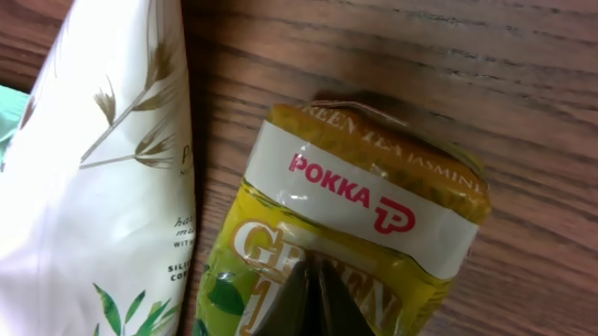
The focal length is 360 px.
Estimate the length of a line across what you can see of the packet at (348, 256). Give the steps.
Real span ≈ 5.9 cm
Edges: (231, 208), (444, 295)
Span in pixels = √((444 − 231)² + (295 − 208)²) = 230 px
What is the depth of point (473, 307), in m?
0.120
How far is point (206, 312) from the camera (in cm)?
10.1
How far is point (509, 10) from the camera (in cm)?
10.3
